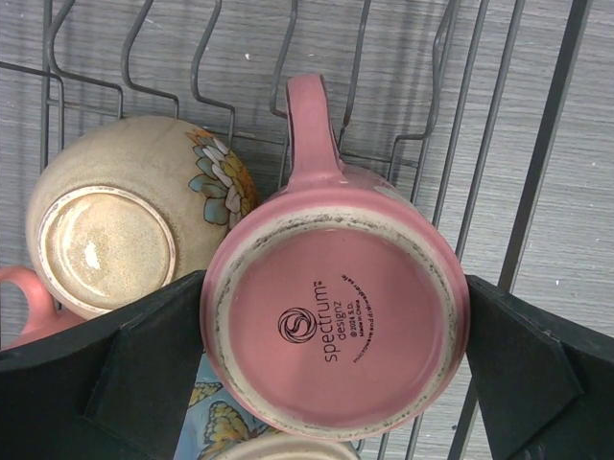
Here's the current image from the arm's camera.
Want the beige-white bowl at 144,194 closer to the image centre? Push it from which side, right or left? Left
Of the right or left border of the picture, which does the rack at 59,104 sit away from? Right
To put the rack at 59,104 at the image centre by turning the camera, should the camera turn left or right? Left
